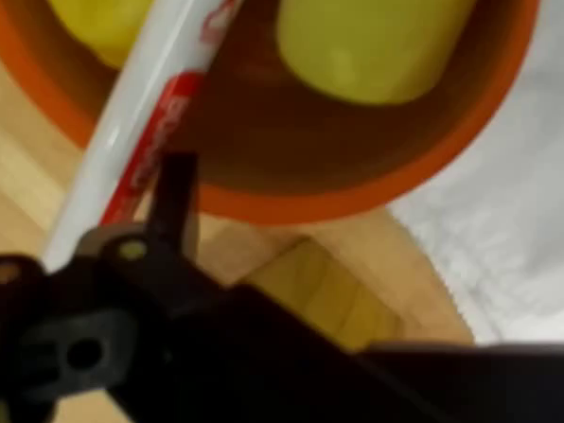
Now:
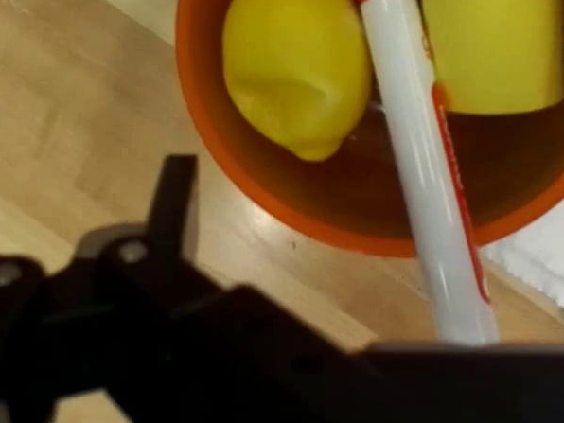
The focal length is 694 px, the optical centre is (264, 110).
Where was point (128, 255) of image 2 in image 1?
on the gripper
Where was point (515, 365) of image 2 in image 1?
on the gripper
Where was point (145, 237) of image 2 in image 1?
on the gripper
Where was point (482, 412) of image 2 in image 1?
on the gripper
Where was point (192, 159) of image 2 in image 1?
on the gripper
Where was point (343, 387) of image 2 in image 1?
on the gripper
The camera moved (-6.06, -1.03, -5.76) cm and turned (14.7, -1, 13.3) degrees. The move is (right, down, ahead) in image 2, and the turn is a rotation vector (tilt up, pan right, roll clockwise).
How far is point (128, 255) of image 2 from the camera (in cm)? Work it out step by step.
Same point in image 1: it moves with the camera, so can't triangulate
Depth by eye ≈ 11.1 cm
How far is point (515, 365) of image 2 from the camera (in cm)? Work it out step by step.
Same point in image 1: it moves with the camera, so can't triangulate
Depth by eye ≈ 9.2 cm
